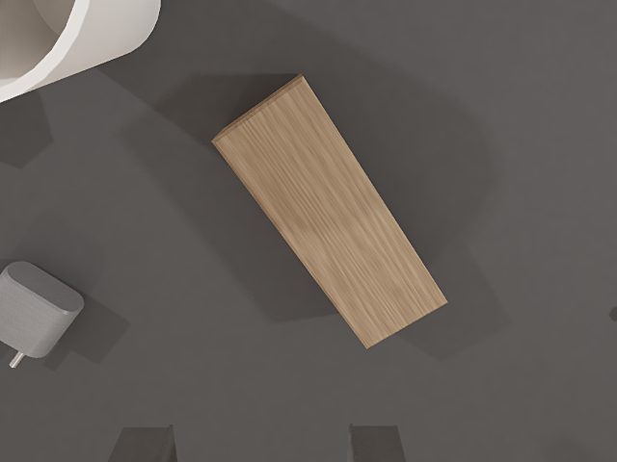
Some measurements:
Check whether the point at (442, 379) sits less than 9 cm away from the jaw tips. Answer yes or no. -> No.
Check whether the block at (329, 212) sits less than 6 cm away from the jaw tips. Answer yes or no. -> No.
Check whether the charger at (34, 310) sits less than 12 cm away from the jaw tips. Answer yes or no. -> No.
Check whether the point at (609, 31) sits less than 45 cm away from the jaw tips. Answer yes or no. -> Yes.
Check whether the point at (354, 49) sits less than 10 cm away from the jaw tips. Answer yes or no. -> No.
